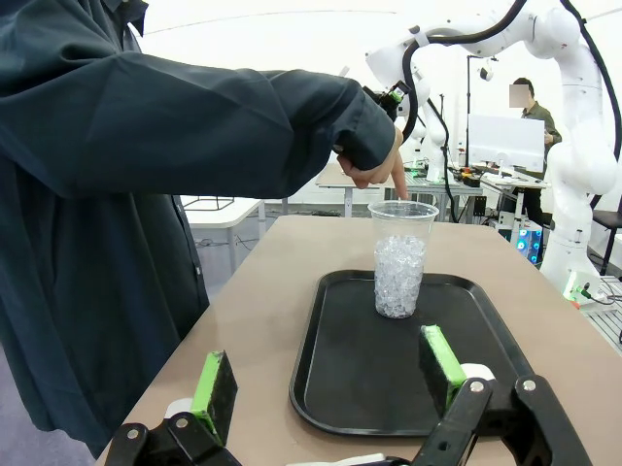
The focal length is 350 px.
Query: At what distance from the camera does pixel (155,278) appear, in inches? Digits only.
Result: 15.6
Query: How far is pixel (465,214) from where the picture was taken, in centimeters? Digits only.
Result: 245.9
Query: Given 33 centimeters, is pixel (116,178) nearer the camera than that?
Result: yes
